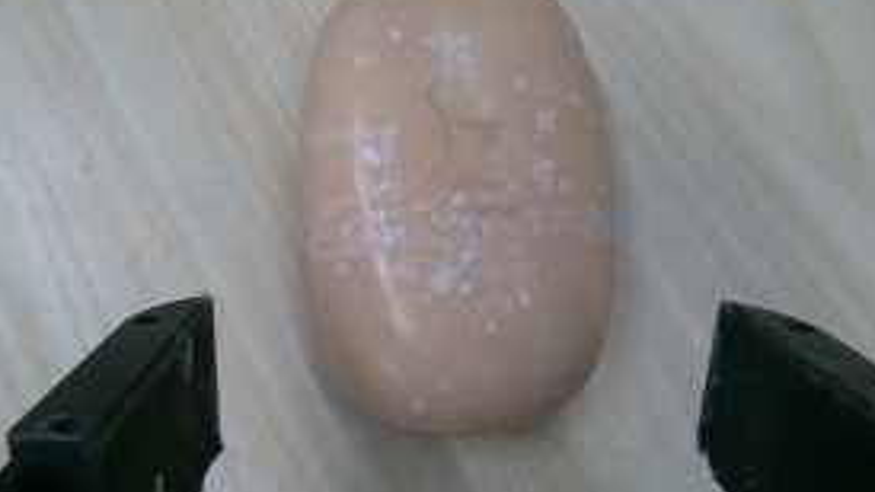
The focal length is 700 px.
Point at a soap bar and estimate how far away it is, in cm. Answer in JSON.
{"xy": [455, 145], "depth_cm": 12.3}
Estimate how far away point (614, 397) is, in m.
0.143
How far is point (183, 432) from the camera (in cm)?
8.2
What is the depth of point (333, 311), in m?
0.125
